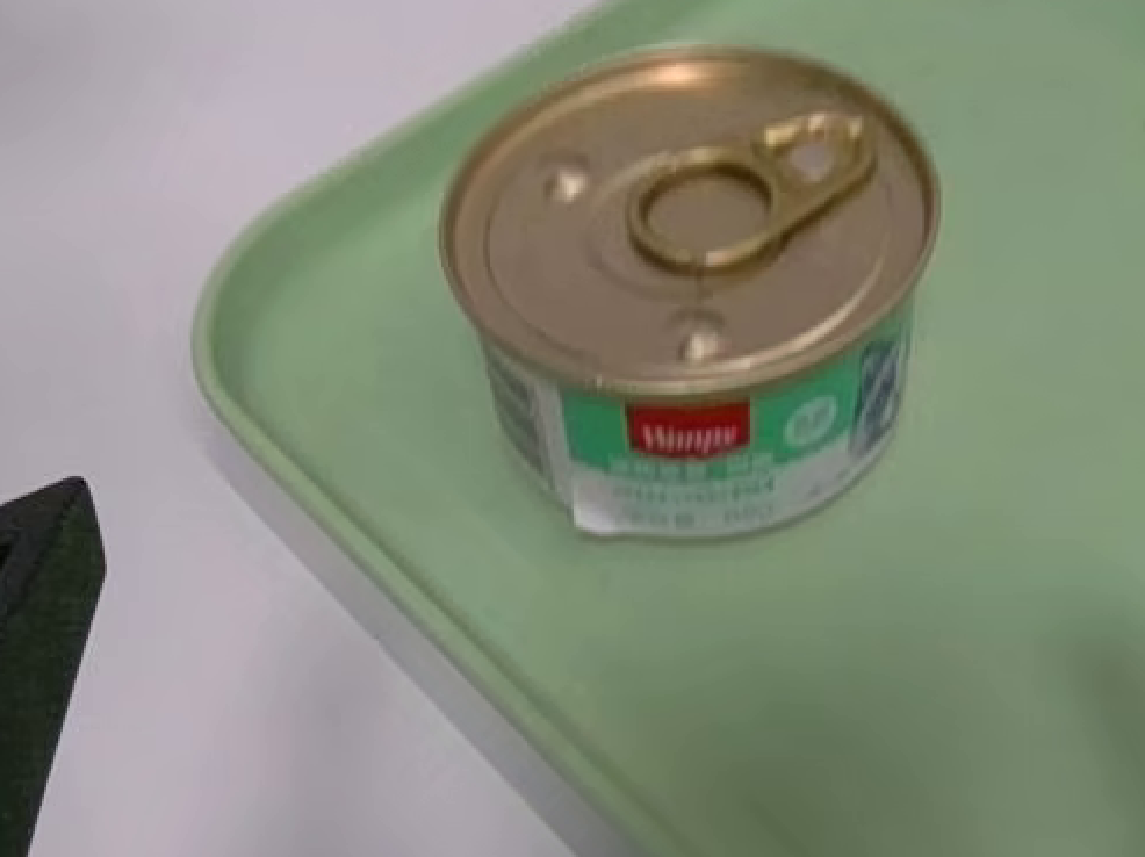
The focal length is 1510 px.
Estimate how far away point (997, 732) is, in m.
0.19
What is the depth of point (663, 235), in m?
0.20
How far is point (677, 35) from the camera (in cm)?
27.8
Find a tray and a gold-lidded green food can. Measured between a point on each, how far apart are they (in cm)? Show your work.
Tray: at (913, 714), depth ≈ 19.2 cm
Gold-lidded green food can: at (697, 203), depth ≈ 20.4 cm
Difference across the image ≈ 7.3 cm
Depth difference = 20.4 - 19.2 = 1.2 cm
Total distance = sqrt(difference across the image^2 + depth difference^2) = sqrt(7.3^2 + 1.2^2) = 7.4 cm
